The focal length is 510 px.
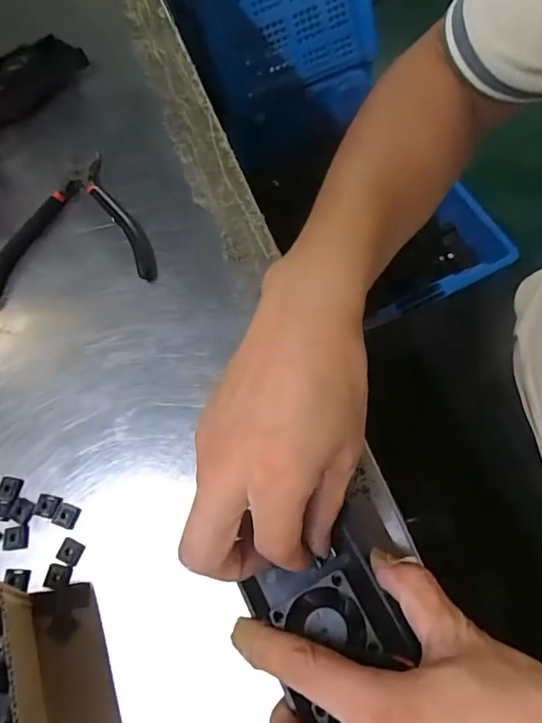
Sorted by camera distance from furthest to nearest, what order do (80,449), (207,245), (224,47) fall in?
1. (224,47)
2. (207,245)
3. (80,449)

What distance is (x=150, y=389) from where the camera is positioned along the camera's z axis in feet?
1.140

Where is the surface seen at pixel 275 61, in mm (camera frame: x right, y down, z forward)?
(9, -650, 1074)

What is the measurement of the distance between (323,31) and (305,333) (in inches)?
42.23

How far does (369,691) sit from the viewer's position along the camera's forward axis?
0.201 metres

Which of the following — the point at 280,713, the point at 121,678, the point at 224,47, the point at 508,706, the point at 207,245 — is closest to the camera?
the point at 508,706

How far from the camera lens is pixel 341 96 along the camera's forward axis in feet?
3.686

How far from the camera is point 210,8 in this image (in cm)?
99.4

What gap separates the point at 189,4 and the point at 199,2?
0.021 meters

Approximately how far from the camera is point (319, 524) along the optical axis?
24.4 cm

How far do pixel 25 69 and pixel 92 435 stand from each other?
381 mm

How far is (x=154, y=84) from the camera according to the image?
473mm

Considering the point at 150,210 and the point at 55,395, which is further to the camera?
the point at 150,210

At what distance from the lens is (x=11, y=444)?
354mm

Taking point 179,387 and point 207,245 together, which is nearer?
point 179,387

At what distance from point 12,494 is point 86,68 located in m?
0.401

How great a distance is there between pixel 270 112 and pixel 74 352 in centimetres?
94.4

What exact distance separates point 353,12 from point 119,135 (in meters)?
0.828

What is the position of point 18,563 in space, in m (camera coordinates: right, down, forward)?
(-0.152, 0.121, 0.320)

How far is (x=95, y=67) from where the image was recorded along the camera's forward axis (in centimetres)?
49.3

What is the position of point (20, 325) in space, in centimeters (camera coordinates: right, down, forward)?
(-18.7, -2.7, 38.8)

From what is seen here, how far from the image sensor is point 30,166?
1.520 ft

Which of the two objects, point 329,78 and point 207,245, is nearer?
point 207,245
